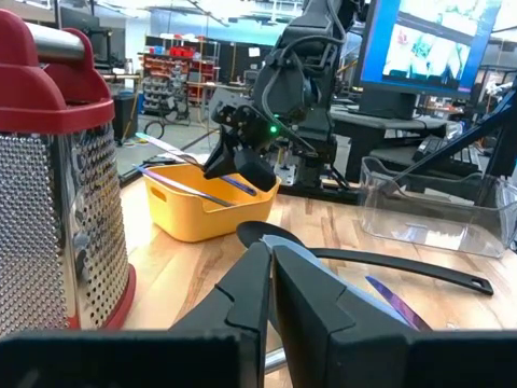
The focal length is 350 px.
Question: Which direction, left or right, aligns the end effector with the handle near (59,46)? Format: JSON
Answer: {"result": "left"}

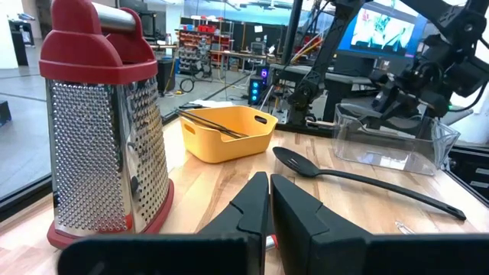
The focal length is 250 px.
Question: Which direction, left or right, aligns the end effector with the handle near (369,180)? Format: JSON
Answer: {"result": "right"}

